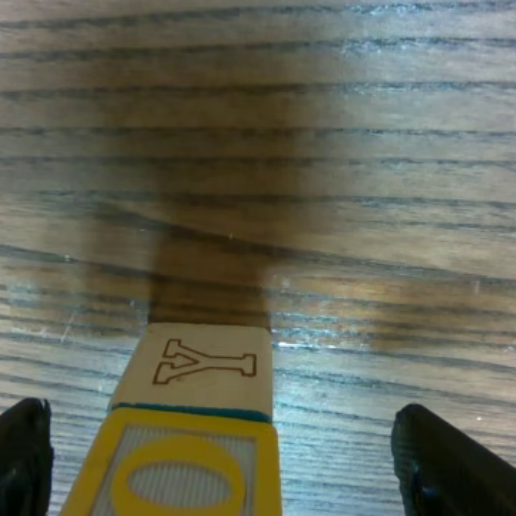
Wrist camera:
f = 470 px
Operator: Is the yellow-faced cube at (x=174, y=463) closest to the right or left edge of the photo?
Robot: left
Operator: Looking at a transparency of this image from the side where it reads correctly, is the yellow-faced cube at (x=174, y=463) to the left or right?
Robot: left
